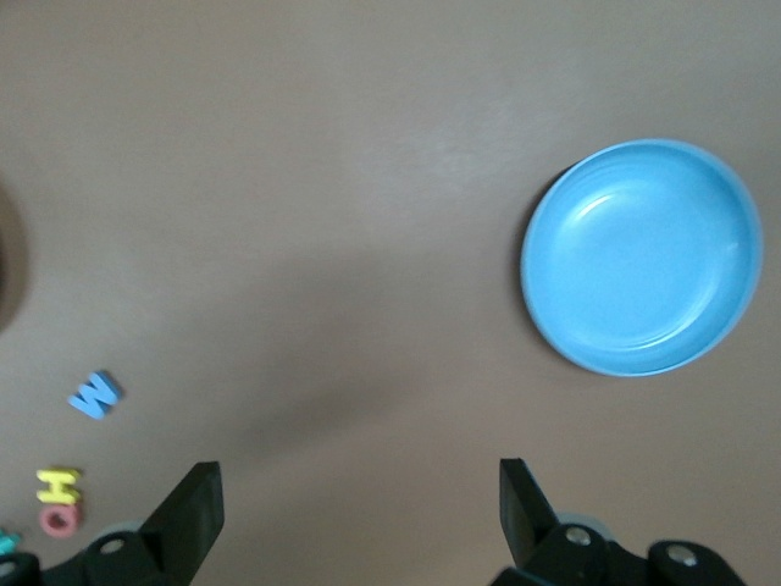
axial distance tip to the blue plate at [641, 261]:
25.3 cm
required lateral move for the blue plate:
right
